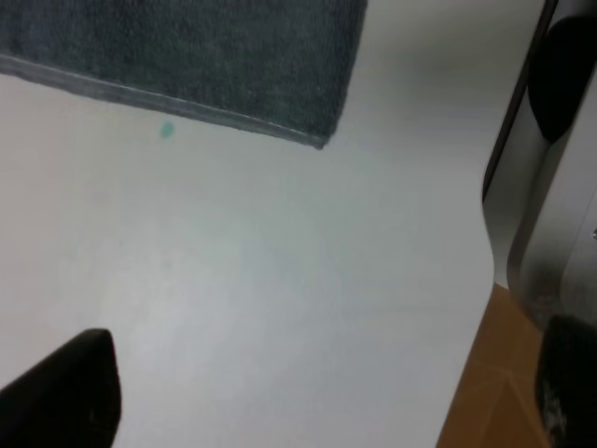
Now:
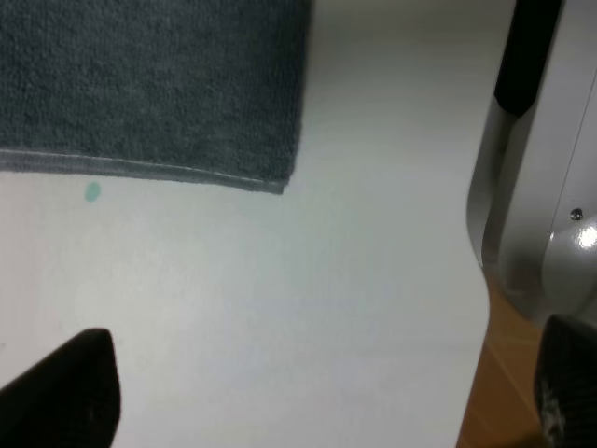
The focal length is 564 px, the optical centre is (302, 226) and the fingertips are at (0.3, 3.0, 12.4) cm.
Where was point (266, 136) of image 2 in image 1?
[315, 96]
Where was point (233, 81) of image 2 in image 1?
[294, 48]
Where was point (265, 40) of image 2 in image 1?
[324, 16]
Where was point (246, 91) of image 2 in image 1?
[303, 57]
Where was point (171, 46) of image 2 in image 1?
[247, 13]
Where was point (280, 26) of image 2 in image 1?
[338, 5]
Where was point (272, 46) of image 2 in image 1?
[330, 21]
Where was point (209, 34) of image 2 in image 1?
[279, 6]
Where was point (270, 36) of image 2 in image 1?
[329, 13]
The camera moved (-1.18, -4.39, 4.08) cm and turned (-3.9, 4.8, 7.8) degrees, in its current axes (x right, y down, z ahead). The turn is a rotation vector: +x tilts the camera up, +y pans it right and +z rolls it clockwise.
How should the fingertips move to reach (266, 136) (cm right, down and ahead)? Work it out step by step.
Match in image 1: (315, 96)
Lens distortion: small
With the camera's turn undone = (315, 96) rotated by (3.9, -4.8, -7.8) degrees = (247, 57)
Shift in y = 57 - 136 = -79 px
Pixels from centre = 57 - 226 = -169 px
Depth = (focal length * move down - pixels from centre * move ahead) / shift = (564 * (-4.39) - (-169) * 4.08) / (-79) = (-2475.96 - (-689.52)) / (-79) = -1786.44 / (-79) = 22.6 cm
Right of the camera = (x - centre x) * depth / focal length = (266 - 302) * 22.6 / 564 = -1.4 cm
Down from the camera = (y - centre y) * depth / focal length = (136 - 226) * 22.6 / 564 = -3.6 cm
Offset = (right, down, depth) - fingertips = (-1.4, -3.6, 22.6) - (0.3, 3.0, 12.4) = (-1.7, -6.6, 10.2) cm
Would the fingertips close on that exact spot? no
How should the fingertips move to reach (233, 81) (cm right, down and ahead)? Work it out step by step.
Match in image 1: (294, 48)
Lens distortion: small
With the camera's turn undone = (294, 48) rotated by (3.9, -4.8, -7.8) degrees = (218, 10)
Shift in y = 10 - 81 = -71 px
Pixels from centre = 10 - 226 = -216 px
Depth = (focal length * move down - pixels from centre * move ahead) / shift = (564 * (-4.39) - (-216) * 4.08) / (-71) = (-2475.96 - (-881.28)) / (-71) = -1594.68 / (-71) = 22.5 cm
Right of the camera = (x - centre x) * depth / focal length = (233 - 302) * 22.5 / 564 = -2.8 cm
Down from the camera = (y - centre y) * depth / focal length = (81 - 226) * 22.5 / 564 = -5.8 cm
Offset = (right, down, depth) - fingertips = (-2.8, -5.8, 22.5) - (0.3, 3.0, 12.4) = (-3.1, -8.8, 10.1) cm
Would the fingertips close on that exact spot? no
